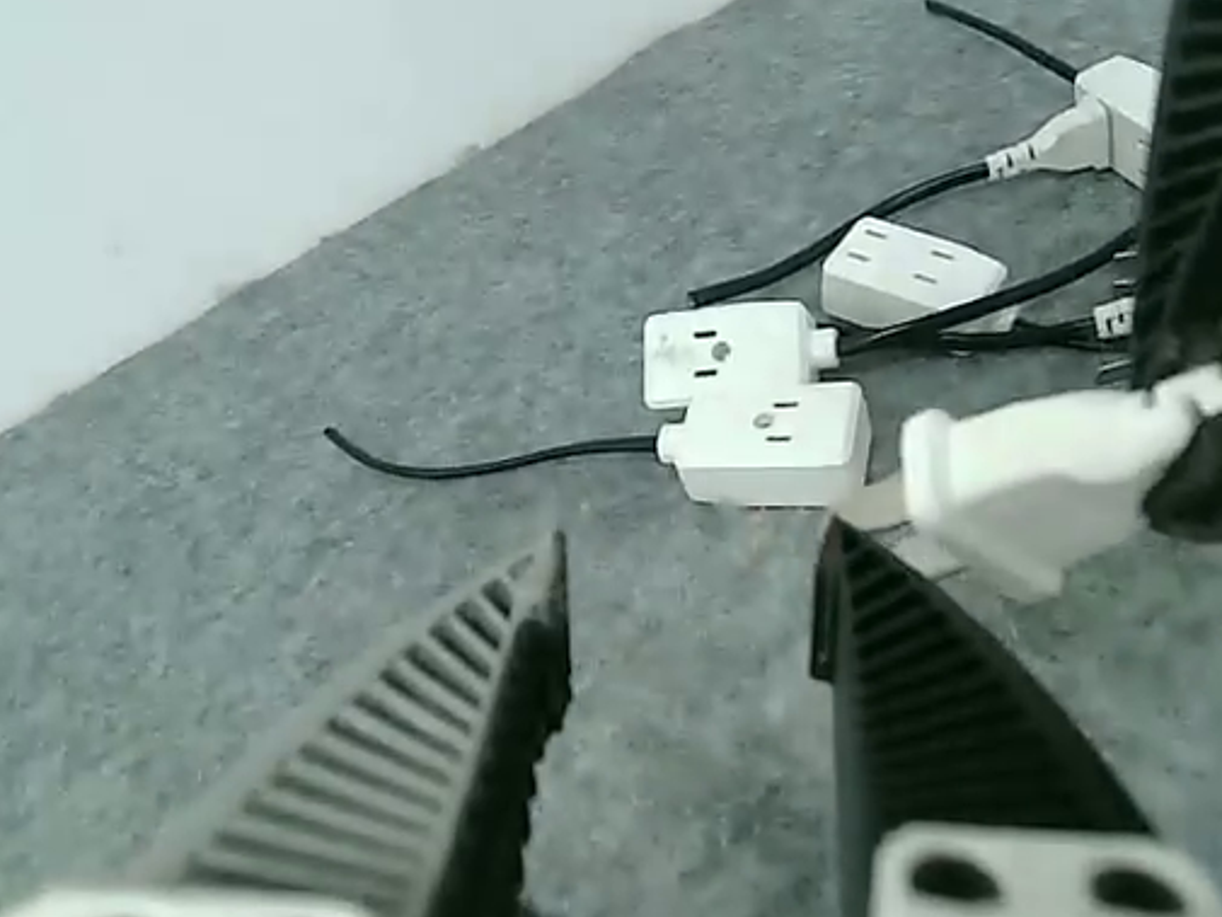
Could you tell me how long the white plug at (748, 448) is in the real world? ~58mm.
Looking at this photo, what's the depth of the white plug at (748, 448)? ~284mm.
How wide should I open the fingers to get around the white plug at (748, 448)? ~31mm.
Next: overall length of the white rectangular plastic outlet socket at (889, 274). ~43mm.
